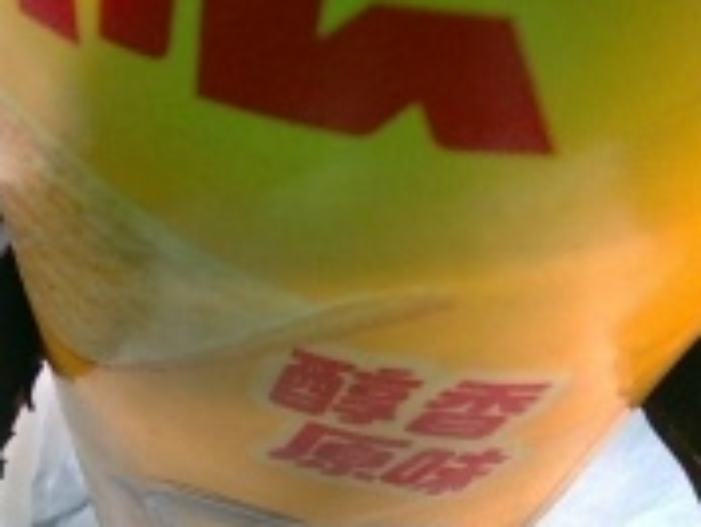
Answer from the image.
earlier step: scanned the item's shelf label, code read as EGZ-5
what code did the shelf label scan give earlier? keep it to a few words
it read EGZ-5
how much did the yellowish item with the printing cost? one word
unknown
What distance separates point x=326, y=461 from the camera? Round it.
Approximately 3 in.
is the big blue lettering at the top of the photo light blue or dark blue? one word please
red
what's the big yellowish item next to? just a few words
next to whitish crumpled stuff
